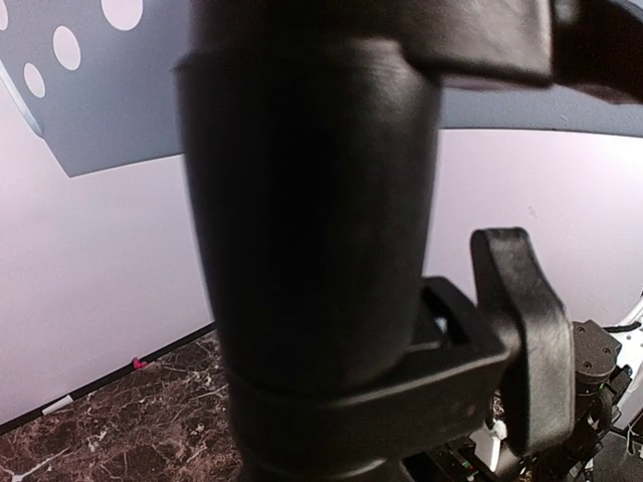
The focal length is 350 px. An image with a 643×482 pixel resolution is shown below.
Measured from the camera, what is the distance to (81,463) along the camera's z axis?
1.124ft

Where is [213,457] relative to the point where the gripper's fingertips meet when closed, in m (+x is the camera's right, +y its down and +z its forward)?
(-0.149, 0.263, 0.335)

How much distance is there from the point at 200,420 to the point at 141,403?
0.104 meters

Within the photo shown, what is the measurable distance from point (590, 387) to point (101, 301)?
23.98 inches

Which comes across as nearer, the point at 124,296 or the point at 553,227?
the point at 124,296

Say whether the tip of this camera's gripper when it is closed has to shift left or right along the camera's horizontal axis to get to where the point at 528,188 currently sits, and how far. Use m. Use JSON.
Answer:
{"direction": "right", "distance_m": 0.430}

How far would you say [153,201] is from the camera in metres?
0.510

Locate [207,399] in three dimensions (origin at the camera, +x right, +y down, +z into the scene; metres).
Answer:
(-0.180, 0.267, 0.528)

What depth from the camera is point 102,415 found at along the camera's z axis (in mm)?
431

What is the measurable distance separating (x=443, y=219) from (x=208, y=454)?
0.644 m

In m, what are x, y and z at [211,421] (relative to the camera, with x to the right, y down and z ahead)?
(-0.163, 0.287, 0.488)

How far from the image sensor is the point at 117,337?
1.717 ft

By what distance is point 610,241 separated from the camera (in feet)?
1.674

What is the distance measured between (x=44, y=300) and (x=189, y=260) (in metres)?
0.284

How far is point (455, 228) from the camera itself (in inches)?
27.88

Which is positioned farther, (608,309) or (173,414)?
(608,309)

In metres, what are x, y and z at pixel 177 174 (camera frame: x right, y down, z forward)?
(-0.224, -0.113, 0.532)

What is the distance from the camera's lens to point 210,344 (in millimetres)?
651

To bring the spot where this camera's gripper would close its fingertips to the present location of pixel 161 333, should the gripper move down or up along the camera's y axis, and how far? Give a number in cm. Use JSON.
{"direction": "down", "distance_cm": 12.4}

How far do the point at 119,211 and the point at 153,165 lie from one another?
8.9 cm

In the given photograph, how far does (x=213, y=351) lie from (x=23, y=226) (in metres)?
0.421

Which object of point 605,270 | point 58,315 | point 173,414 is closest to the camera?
point 58,315

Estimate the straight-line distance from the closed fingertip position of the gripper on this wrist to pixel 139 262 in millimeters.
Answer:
520

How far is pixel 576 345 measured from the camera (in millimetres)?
184

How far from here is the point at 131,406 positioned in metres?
0.467

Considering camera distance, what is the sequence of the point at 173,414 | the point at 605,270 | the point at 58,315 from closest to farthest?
the point at 58,315 < the point at 173,414 < the point at 605,270

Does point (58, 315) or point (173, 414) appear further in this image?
point (173, 414)
